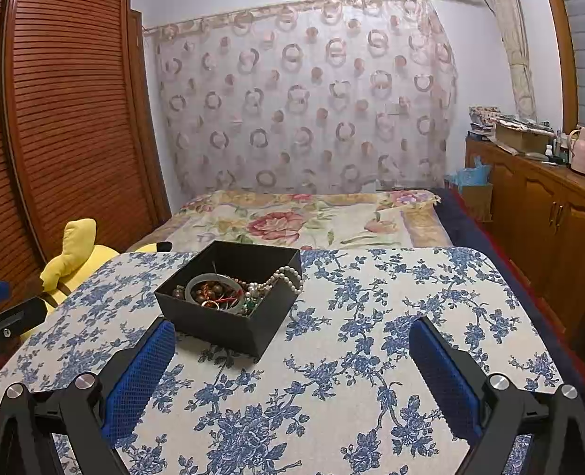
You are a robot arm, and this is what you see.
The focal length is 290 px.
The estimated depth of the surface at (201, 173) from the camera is 229 cm.
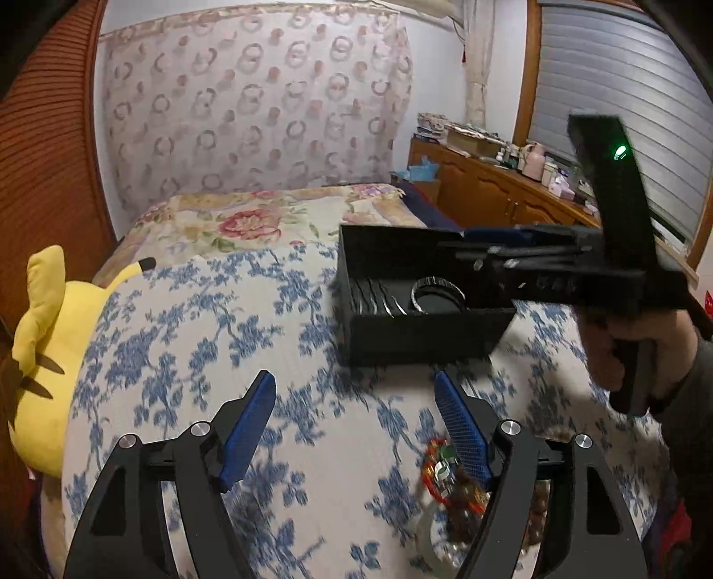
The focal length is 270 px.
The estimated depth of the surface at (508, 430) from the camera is 7 cm.
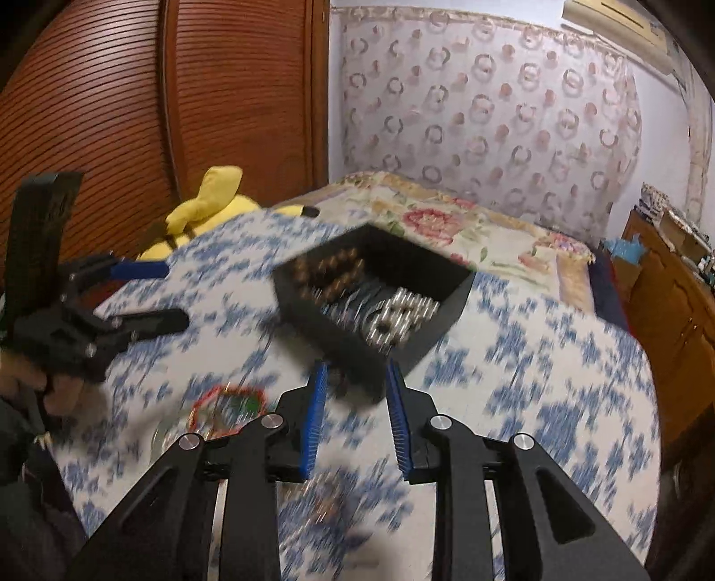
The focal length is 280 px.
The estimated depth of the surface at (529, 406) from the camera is 18 cm.
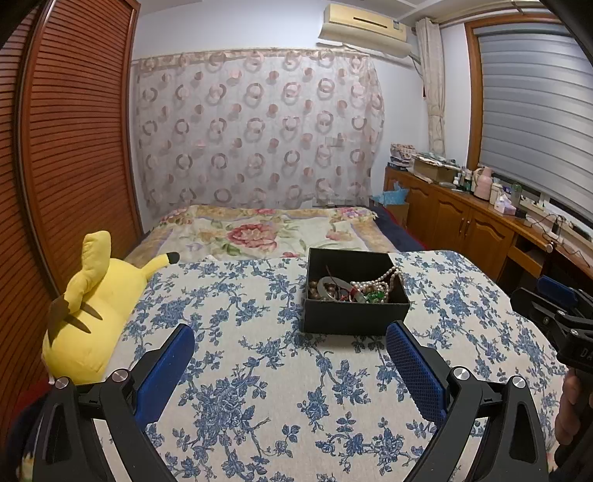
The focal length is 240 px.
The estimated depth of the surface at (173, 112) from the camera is 168 cm.
